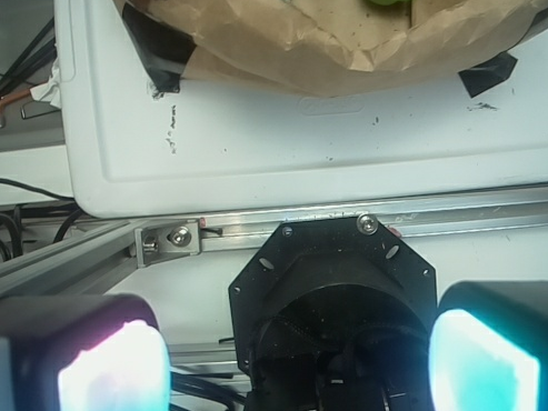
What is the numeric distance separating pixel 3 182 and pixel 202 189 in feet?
0.615

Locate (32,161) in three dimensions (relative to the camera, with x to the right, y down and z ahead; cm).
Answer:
(-20.7, -3.7, 30.8)

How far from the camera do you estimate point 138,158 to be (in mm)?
276

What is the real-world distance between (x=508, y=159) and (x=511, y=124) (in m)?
0.025

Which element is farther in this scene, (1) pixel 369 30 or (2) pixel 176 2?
(1) pixel 369 30

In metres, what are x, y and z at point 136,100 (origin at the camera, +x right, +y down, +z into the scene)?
(-0.103, -0.078, 0.270)

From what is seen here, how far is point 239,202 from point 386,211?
4.27 inches

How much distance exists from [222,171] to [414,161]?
0.460 ft

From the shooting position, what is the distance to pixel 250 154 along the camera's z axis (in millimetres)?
270

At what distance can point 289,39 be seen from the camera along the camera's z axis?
0.141 m

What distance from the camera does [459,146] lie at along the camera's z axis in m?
0.258

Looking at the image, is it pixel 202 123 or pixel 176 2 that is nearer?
pixel 176 2

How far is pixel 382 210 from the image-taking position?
268 millimetres

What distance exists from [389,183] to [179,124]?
16.0cm

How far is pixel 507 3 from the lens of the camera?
0.137 m

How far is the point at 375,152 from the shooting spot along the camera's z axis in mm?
263

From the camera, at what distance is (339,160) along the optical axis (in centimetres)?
26.6

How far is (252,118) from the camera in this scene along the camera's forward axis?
26.7cm

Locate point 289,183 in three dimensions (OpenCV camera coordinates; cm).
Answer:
(1.1, -1.6, 26.9)

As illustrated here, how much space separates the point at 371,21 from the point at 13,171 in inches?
12.50
